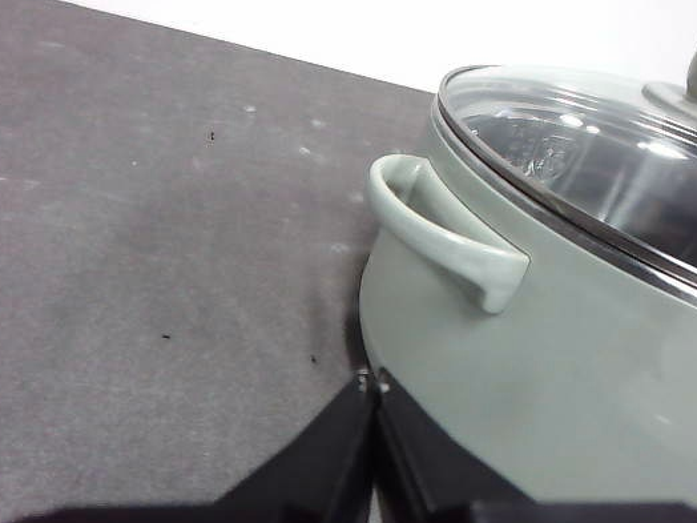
The camera sees point <442, 503> at a depth of 7.7 centimetres.
The camera sees point <117, 414> at a depth of 25.5 centimetres.
The camera sees point <262, 509> at a depth of 5.8 centimetres.
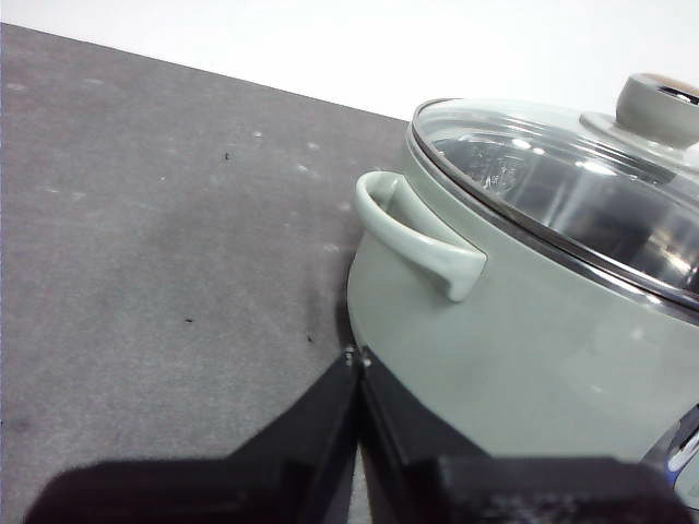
The camera sees point <461, 296> at a depth of 21.3 centimetres.
The camera sees point <177, 237> at a depth of 36.0 centimetres.
The camera sees point <279, 430> at a depth of 8.7 centimetres.
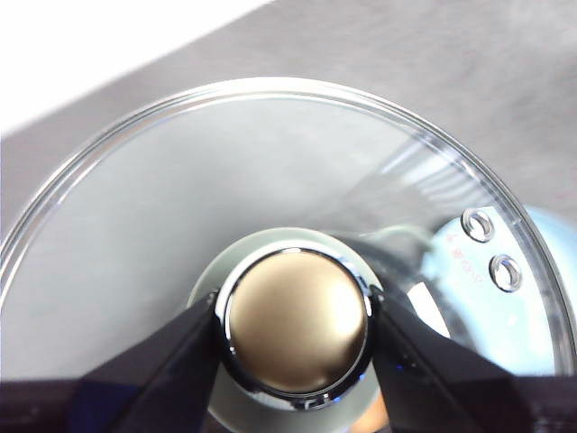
The camera sees point <363, 149> at a depth of 23.2 centimetres.
The camera sees point <519, 188> at a depth of 51.8 centimetres.
The camera sees point <499, 345> at a depth of 18.6 centimetres.
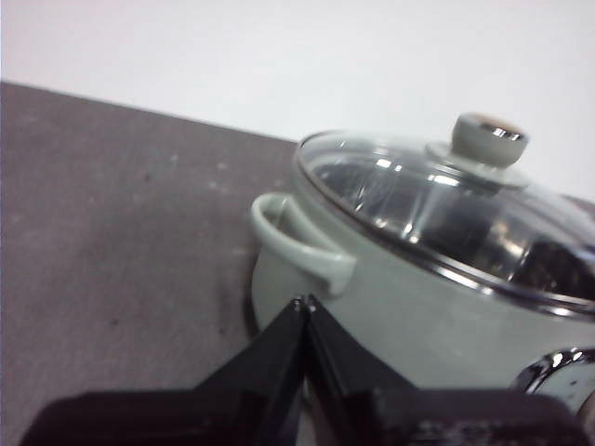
The camera sees point <157, 231> at a depth of 40.5 centimetres.
The camera sees point <456, 369> at a depth of 21.2 centimetres.
The camera sees point <306, 216> at a depth of 23.6 centimetres.
